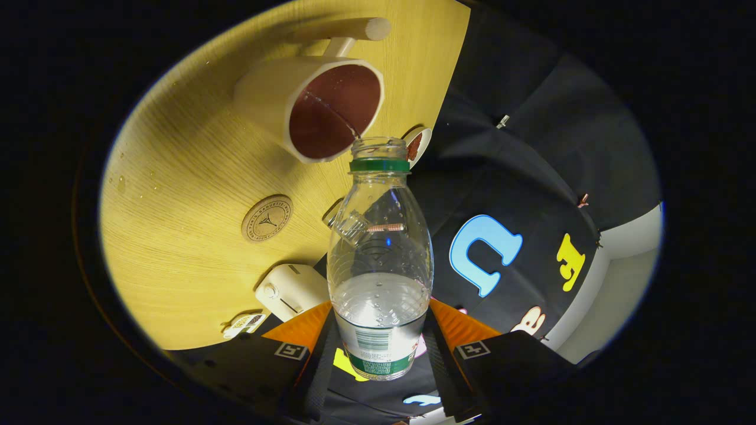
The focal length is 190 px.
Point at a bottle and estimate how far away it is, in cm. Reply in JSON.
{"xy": [379, 251], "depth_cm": 9.2}
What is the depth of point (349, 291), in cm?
9.5
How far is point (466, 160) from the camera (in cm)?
76.9
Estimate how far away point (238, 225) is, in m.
0.204
